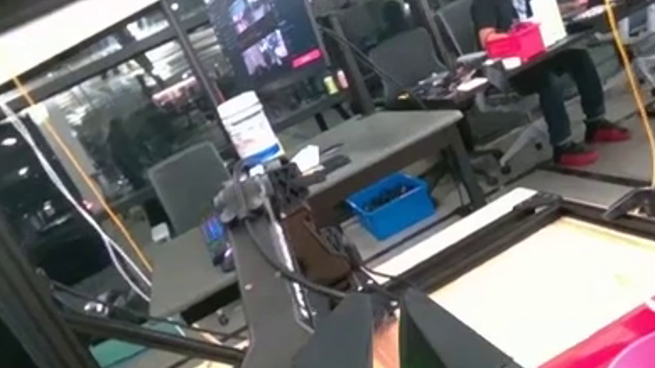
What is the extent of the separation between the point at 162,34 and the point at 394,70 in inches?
69.60

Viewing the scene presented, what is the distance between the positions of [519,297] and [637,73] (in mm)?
4118

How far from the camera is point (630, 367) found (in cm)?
41.5

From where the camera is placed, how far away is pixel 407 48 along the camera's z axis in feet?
14.123

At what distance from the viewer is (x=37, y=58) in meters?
4.075

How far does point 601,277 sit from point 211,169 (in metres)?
3.030

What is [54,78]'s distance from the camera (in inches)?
159.86

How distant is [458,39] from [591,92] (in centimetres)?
101.5

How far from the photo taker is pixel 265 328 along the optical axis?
0.380m

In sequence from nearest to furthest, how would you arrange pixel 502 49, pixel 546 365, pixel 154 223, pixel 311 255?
pixel 546 365 → pixel 311 255 → pixel 502 49 → pixel 154 223

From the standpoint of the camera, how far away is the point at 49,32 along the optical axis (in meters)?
4.089

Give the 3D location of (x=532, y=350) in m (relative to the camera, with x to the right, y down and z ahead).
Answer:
(0.236, 0.192, 0.616)

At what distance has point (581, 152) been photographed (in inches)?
147.76

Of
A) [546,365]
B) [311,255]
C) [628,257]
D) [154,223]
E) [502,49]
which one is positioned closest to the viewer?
[546,365]

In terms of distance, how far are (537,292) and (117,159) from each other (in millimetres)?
3862

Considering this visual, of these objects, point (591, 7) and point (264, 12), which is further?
point (591, 7)

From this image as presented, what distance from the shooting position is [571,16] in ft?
10.518

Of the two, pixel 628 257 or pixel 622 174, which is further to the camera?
pixel 622 174

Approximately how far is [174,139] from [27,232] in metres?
1.281

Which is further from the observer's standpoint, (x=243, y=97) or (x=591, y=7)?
(x=591, y=7)

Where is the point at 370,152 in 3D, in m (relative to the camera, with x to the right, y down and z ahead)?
(0.104, -0.074, 1.338)

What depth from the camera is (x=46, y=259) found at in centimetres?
406.3

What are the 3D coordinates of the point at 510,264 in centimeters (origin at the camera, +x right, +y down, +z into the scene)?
(28.1, 12.4, 83.2)
